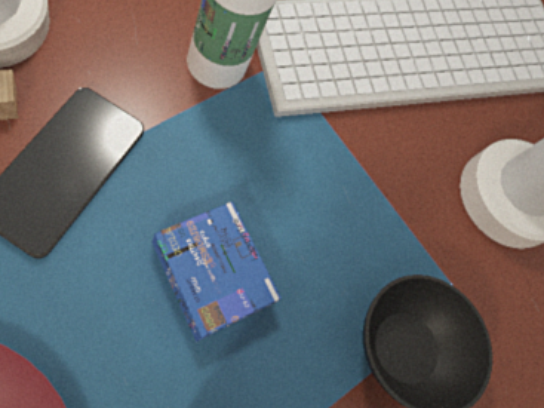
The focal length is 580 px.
Query: So how far away from us is the phone at <58, 172> in this picture, in inches? Digits only.
Result: 18.7
Query: I'd like the distance from the camera to point <92, 189>. Give it in inches. Digits only.
Result: 18.8
Query: i need the depth for point <377, 106>
Give it in inches. Digits only.
Result: 23.4
Query: does the camera sit more than 40 inches from point <28, 20>
Result: No.
Query: What's the camera depth reading for point <349, 43>, in inches? Digits only.
Result: 23.4
Query: Which is nearer to us in this shot, point <251, 287> or point <479, 220>?
Result: point <251, 287>
Query: How far off is point <469, 86> from whoever took this picture, in inches? Digits only.
Result: 24.5
